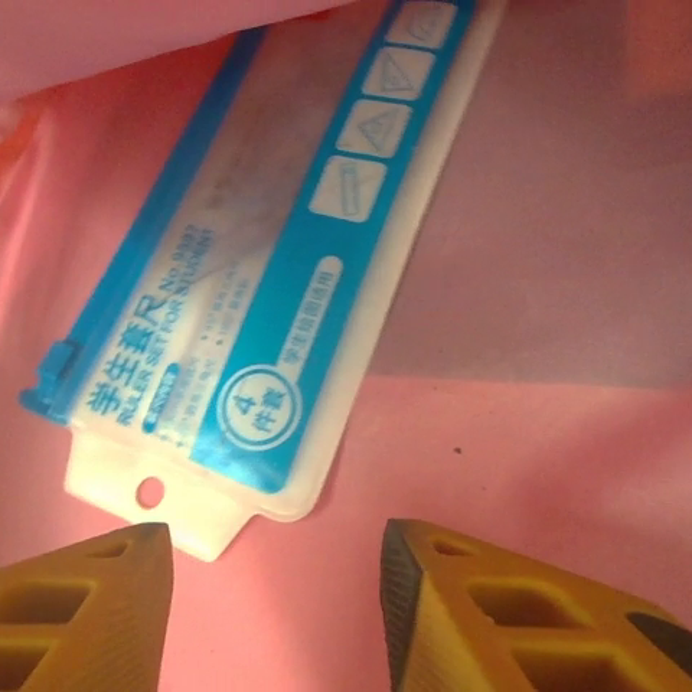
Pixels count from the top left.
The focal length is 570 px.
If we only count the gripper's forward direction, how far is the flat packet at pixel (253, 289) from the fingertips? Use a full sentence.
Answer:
The forward offset of the flat packet at pixel (253, 289) from the gripper's fingertips along the gripper's axis is 7.6 cm.
